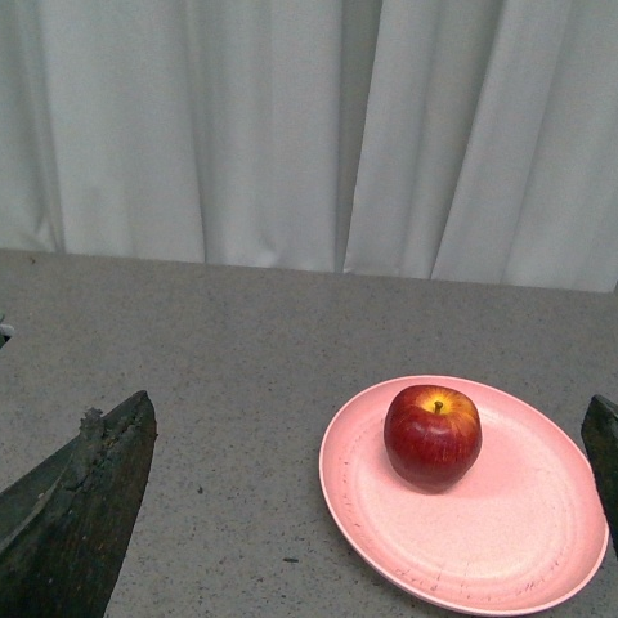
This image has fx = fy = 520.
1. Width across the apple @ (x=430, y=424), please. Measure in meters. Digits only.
0.075
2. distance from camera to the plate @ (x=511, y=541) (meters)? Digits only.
0.389
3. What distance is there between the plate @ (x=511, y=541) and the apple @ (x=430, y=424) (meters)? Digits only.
0.108
